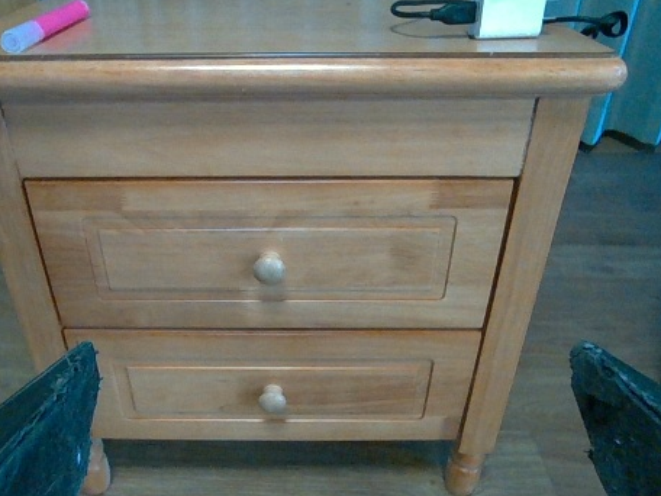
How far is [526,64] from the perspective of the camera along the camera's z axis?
0.388 meters

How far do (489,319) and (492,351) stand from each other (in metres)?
0.039

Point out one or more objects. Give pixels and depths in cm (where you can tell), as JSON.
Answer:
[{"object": "black cable", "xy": [454, 12]}, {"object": "pale cap", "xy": [22, 36], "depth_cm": 37.5}, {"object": "honey-coloured wooden nightstand", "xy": [250, 139], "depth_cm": 40.6}]

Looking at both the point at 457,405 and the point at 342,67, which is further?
the point at 457,405

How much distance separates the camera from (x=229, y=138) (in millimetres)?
404

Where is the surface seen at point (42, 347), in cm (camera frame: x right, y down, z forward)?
(-26.2, 9.1, 50.6)

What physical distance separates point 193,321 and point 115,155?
6.46 inches

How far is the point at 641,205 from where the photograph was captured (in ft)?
4.506

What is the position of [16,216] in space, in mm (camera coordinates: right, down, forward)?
(-245, -24, 429)

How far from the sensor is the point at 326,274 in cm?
47.8

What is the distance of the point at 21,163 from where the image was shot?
405 mm

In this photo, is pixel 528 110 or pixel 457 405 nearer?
pixel 528 110

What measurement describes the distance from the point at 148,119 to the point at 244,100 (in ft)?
0.227

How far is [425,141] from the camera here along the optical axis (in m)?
0.417

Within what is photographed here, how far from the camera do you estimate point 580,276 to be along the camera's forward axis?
3.609 ft

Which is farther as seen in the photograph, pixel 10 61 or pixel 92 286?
pixel 92 286

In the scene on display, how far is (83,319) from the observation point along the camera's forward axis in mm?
491

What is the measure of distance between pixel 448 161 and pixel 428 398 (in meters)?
0.253
